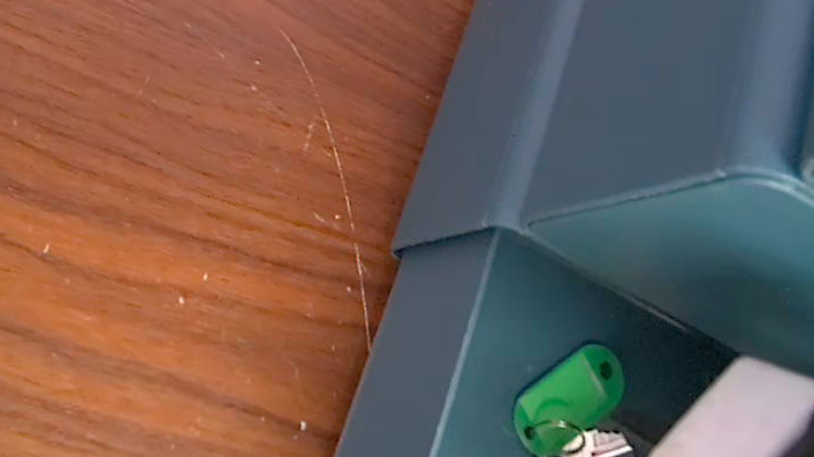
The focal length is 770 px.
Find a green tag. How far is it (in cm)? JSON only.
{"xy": [567, 403], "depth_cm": 26.7}
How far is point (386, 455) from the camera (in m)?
0.215
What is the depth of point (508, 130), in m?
0.216
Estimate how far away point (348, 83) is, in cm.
27.6
